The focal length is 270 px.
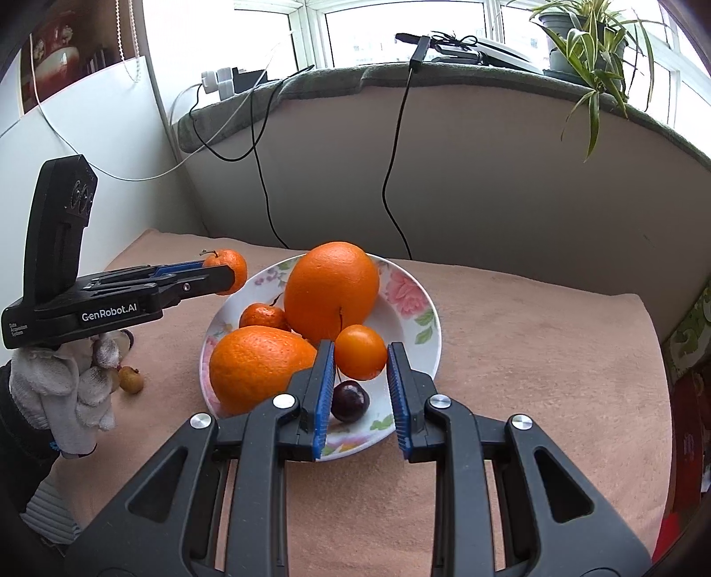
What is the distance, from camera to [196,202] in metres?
0.56

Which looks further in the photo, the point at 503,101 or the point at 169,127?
the point at 169,127

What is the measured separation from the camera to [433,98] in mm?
269

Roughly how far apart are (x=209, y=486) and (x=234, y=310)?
0.626 ft

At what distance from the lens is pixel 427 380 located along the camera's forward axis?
90mm

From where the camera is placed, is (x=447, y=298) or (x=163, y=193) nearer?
(x=447, y=298)

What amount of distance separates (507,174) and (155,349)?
1.540 feet

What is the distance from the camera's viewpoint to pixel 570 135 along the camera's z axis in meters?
0.22

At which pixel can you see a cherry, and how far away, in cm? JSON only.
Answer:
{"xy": [350, 401], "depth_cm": 14.5}

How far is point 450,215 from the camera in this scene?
14.37 inches

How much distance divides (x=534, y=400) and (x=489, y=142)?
28.9 centimetres

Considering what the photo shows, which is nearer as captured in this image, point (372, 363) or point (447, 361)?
point (372, 363)

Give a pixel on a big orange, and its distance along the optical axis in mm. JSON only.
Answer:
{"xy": [331, 291], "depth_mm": 175}

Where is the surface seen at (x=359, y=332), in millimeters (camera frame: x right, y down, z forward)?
(0, 24, 123)

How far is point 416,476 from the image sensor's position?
0.436 feet

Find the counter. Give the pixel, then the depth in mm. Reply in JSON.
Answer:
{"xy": [533, 377], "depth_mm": 164}

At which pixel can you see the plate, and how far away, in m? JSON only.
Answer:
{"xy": [426, 320], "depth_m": 0.186}

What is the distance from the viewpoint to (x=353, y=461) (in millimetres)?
146

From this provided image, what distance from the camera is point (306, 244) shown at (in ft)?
1.66

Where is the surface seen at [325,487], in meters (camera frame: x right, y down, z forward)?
(-0.020, 0.130, 0.134)

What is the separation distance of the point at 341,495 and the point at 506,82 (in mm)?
418

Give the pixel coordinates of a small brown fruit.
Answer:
(131,379)
